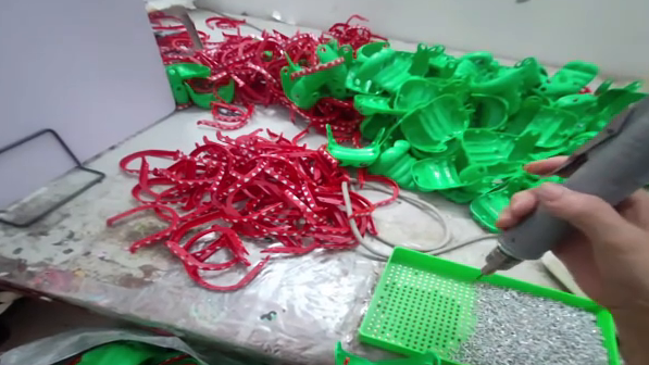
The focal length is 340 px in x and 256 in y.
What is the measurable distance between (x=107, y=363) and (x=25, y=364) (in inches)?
3.64

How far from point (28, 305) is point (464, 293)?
42.85 inches

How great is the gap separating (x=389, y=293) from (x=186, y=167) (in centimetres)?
36.1

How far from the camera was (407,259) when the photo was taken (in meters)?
0.392

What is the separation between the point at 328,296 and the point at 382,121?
429mm

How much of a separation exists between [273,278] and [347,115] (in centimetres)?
43.9

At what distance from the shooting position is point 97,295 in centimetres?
33.7

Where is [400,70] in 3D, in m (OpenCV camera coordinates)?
(0.135, -0.255, 0.688)

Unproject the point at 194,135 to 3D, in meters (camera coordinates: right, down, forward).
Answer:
(-0.224, -0.102, 0.623)

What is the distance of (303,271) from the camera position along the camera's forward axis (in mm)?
395

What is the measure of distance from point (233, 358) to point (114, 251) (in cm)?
24.7

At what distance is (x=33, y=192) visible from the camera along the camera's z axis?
0.471 m

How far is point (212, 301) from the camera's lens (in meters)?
0.346

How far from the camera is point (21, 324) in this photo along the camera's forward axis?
79.8 centimetres

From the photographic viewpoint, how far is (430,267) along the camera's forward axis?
0.394 meters

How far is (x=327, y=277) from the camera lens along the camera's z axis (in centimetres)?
38.9

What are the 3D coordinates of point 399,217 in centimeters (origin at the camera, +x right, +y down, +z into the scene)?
(11.0, 6.9, 49.8)

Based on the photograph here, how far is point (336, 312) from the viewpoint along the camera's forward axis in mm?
345
